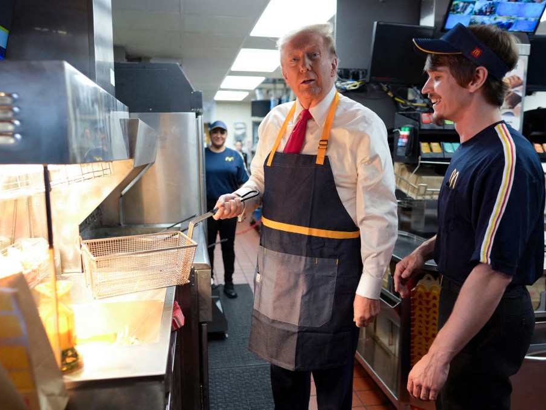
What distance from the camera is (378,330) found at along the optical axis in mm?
2624

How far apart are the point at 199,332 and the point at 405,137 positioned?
1.76 meters

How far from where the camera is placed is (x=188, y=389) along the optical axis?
212 centimetres

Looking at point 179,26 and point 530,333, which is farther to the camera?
point 179,26

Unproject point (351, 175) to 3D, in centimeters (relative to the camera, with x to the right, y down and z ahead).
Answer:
(30, -11, 159)

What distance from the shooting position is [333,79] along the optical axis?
1.71 meters

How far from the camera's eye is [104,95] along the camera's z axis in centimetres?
98

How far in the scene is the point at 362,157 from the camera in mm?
1562

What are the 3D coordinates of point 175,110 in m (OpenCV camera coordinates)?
(-0.74, -0.71, 3.14)

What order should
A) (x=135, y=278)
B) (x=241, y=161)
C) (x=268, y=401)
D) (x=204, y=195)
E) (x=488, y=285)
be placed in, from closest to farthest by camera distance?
1. (x=488, y=285)
2. (x=135, y=278)
3. (x=268, y=401)
4. (x=204, y=195)
5. (x=241, y=161)

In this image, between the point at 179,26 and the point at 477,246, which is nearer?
the point at 477,246

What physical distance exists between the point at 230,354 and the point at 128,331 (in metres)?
1.92

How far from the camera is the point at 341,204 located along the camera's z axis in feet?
5.24

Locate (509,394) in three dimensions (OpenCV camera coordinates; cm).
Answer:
(82, 65, 141)

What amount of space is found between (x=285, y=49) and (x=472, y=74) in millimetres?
711

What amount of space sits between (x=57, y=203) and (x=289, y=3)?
346cm

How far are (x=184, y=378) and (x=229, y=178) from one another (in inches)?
110

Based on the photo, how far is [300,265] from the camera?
5.25ft

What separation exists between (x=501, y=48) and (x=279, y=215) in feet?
3.14

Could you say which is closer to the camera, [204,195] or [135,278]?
[135,278]

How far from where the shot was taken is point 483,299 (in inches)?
46.2

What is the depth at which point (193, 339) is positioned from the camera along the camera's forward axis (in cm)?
211

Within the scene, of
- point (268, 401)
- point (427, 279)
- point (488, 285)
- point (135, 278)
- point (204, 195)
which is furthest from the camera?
point (204, 195)
